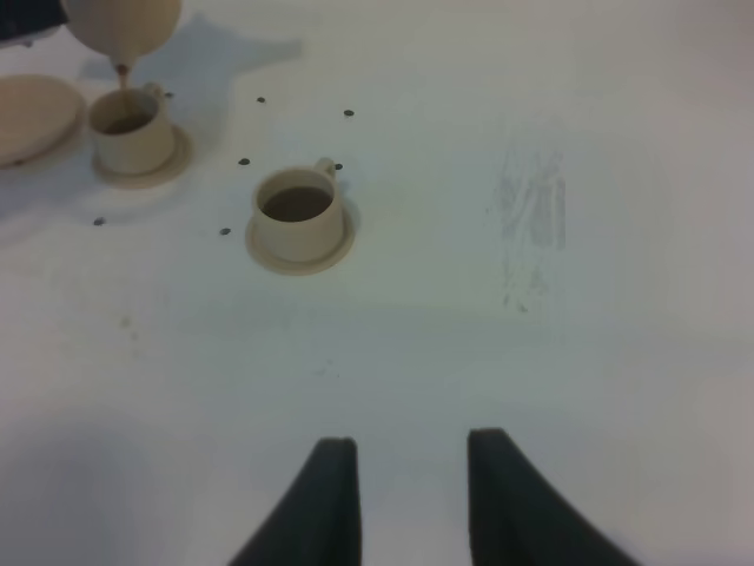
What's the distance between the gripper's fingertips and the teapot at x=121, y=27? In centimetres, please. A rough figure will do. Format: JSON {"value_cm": 44}
